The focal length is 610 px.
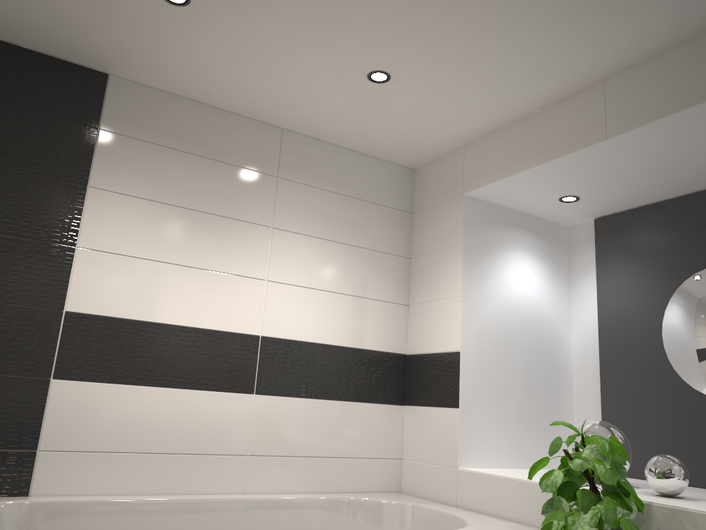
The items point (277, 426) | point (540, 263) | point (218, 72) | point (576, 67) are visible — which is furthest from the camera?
point (540, 263)

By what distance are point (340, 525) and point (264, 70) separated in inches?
85.0

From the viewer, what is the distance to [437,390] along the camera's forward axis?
3.17 meters

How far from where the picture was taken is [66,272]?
261 cm

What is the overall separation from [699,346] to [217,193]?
2.40 metres

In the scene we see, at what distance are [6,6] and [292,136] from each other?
143 centimetres

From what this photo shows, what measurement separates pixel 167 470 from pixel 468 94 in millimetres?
2163

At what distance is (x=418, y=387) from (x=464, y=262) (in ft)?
2.38

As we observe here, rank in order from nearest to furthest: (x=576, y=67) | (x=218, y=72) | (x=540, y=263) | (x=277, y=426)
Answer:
(x=576, y=67) < (x=218, y=72) < (x=277, y=426) < (x=540, y=263)

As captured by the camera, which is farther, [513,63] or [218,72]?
[218,72]

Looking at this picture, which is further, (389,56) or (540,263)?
(540,263)

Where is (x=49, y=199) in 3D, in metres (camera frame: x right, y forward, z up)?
(-1.31, 2.63, 0.20)

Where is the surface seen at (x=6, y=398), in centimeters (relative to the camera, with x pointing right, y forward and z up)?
(-137, 241, -60)

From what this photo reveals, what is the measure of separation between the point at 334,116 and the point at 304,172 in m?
0.37

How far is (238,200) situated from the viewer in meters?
3.09

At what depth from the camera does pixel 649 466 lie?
2.32 m

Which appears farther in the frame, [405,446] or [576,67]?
[405,446]

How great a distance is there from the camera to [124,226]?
2.77m

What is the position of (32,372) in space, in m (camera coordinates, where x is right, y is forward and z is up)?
(-1.30, 2.47, -0.51)

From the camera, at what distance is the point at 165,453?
2.68 metres

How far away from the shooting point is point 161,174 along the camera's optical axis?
114 inches

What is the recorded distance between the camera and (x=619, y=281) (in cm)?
332

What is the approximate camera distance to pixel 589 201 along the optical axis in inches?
129
